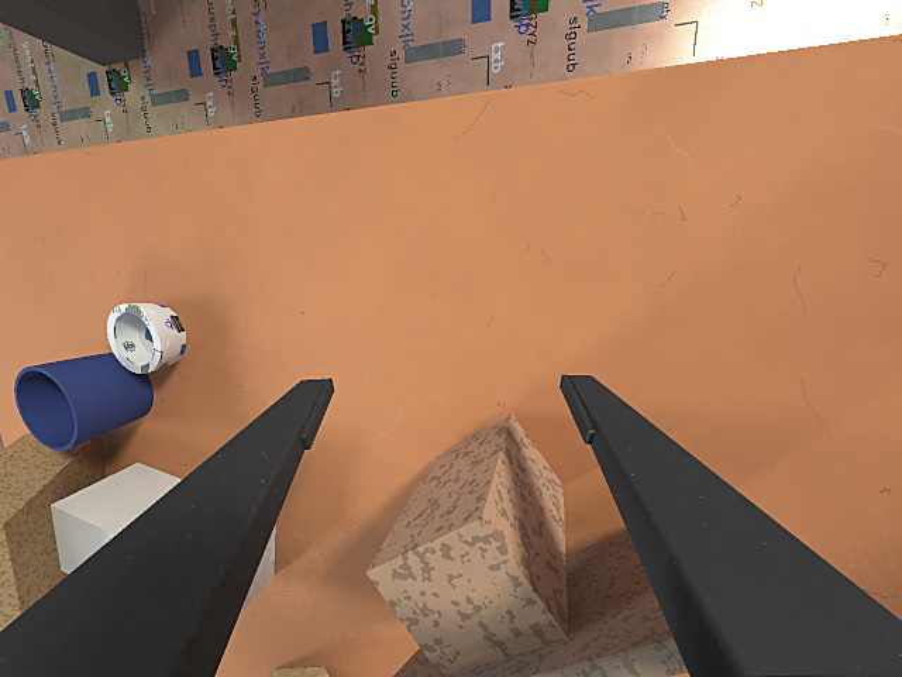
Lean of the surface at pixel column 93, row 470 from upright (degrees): 35
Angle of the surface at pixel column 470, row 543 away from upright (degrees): 90
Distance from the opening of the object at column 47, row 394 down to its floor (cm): 3
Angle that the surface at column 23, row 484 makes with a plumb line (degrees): 0
